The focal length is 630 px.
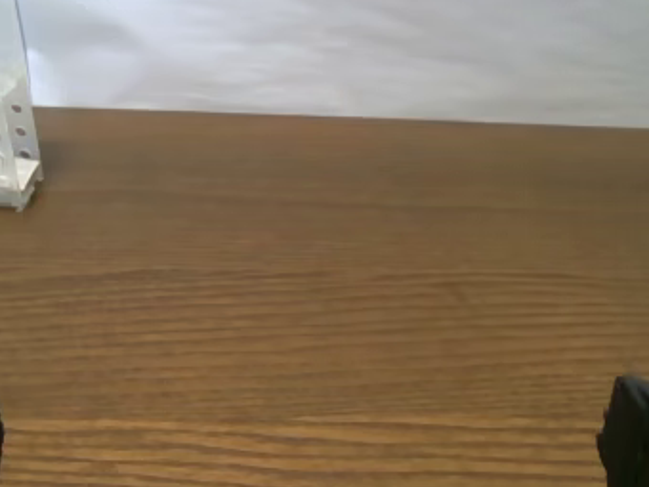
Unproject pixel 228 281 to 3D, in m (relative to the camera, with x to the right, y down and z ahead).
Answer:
(-0.062, 0.024, 0.402)

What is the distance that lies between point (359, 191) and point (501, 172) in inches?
5.54

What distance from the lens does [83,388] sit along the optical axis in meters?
0.317

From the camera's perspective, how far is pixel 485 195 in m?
0.527

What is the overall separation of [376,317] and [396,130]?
286 mm

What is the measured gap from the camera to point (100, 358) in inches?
13.23

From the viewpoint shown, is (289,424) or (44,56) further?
(44,56)

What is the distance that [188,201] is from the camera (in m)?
0.477

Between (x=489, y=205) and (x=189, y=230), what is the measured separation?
0.241 meters

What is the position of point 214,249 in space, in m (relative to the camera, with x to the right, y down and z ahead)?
(-0.076, 0.004, 0.428)

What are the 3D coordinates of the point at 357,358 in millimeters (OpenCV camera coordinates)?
(18, 64, 355)

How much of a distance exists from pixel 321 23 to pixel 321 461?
421mm

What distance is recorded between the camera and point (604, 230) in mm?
496

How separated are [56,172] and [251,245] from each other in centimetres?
18.6

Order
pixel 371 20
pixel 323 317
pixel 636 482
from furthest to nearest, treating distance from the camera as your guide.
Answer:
pixel 371 20 > pixel 323 317 > pixel 636 482

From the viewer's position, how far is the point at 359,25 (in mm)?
586

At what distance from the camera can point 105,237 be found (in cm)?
43.0

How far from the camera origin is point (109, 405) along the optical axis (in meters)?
0.310

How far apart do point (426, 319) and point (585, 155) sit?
1.051 ft

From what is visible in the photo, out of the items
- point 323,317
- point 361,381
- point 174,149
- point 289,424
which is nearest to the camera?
point 289,424

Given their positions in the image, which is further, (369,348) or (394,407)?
(369,348)

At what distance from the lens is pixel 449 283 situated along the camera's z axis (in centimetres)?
42.1

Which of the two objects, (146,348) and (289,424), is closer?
(289,424)
